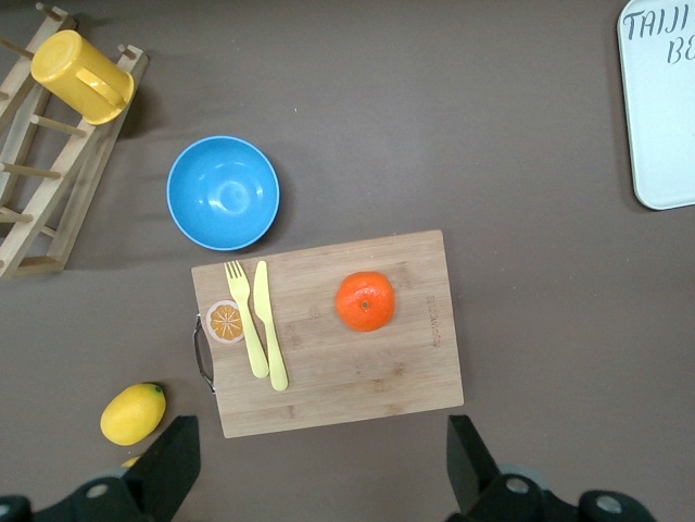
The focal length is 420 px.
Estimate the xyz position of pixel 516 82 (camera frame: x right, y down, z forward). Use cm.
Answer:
(21.2, -23.5, 53.5)

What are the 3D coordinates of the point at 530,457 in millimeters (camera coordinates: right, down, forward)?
(250, 266, 581)

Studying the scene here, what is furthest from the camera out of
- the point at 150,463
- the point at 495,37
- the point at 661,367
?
the point at 661,367

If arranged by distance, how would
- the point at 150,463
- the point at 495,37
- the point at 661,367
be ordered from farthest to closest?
the point at 661,367, the point at 495,37, the point at 150,463

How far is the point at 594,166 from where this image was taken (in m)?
0.545

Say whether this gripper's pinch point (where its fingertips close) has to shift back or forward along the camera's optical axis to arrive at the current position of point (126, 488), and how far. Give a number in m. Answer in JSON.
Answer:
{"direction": "back", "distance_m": 0.058}

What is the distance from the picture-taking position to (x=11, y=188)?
21.33 inches

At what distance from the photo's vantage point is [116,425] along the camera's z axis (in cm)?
51.6

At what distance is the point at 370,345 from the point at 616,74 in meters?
0.470

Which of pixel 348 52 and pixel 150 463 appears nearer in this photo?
pixel 150 463

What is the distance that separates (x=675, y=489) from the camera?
583 mm

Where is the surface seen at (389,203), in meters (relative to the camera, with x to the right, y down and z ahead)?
(0.050, -0.081, 0.551)

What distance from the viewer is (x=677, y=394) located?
57.1 centimetres

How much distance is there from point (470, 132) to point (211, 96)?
1.106 ft

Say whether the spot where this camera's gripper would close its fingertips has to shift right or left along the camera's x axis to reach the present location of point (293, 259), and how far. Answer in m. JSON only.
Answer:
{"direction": "left", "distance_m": 0.064}

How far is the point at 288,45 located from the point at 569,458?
2.200 feet

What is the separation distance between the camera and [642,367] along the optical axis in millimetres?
568

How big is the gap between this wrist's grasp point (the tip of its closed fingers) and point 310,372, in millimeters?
406

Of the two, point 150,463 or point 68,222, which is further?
point 68,222

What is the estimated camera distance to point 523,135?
541mm

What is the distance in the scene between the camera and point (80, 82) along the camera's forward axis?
435 mm

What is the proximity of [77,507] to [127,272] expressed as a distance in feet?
1.701

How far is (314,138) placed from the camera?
543 mm

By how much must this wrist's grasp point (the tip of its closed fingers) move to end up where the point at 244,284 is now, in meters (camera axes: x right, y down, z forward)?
(-0.127, -0.038, 0.380)

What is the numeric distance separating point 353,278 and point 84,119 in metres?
0.368

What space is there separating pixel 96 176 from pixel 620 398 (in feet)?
2.485
